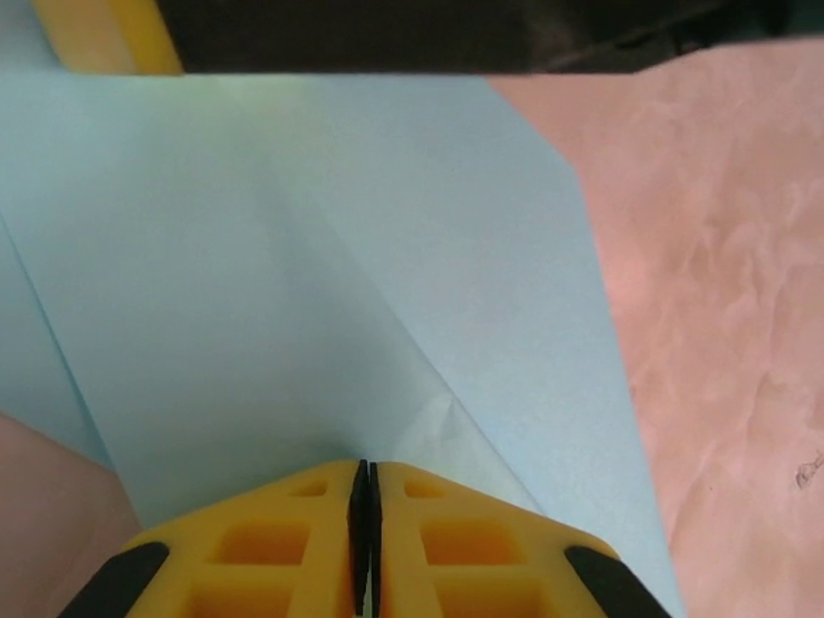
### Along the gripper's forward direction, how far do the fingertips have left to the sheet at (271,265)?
1.5 cm

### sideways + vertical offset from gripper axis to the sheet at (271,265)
left 1.6 cm and up 3.4 cm

